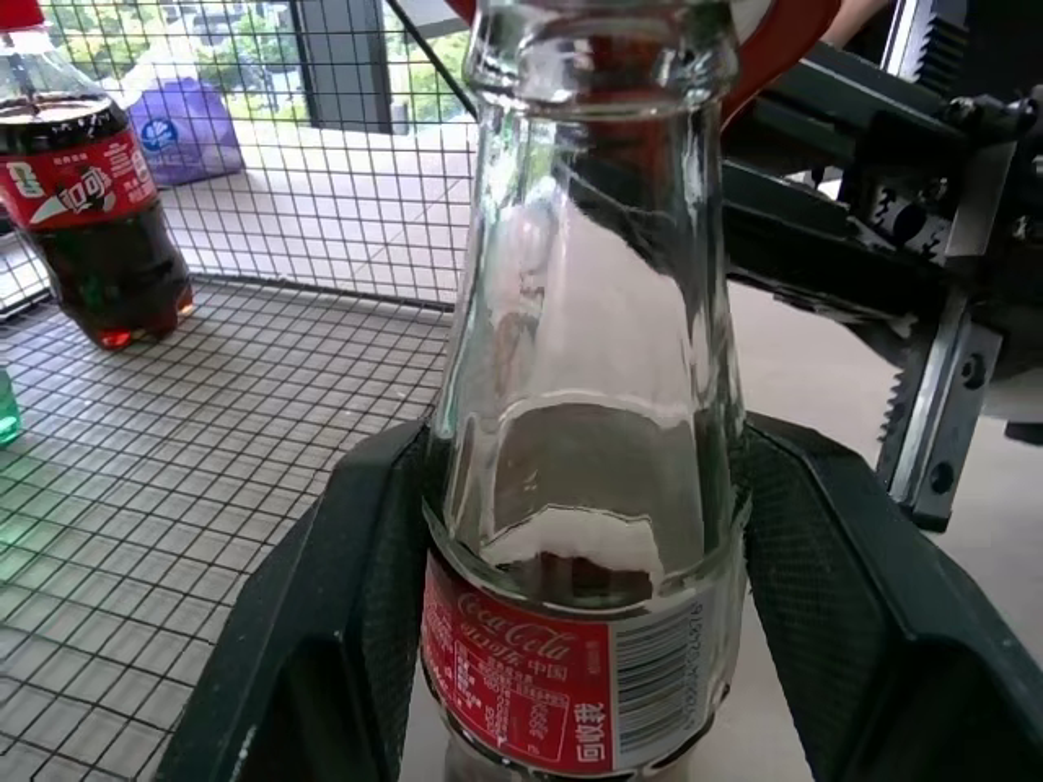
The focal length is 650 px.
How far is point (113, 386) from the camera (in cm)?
29.0
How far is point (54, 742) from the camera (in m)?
0.16
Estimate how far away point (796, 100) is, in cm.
11.4
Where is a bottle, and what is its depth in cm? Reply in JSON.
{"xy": [566, 611], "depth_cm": 7.7}
